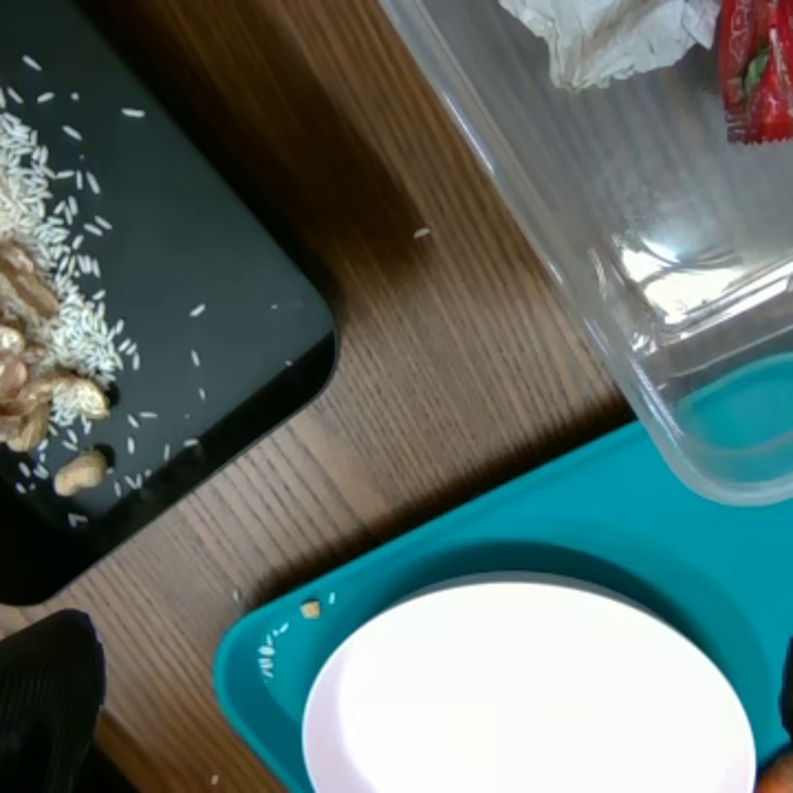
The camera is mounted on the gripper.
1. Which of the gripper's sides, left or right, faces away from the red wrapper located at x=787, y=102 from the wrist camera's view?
left
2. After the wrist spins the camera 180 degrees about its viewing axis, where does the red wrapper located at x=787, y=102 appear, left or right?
left
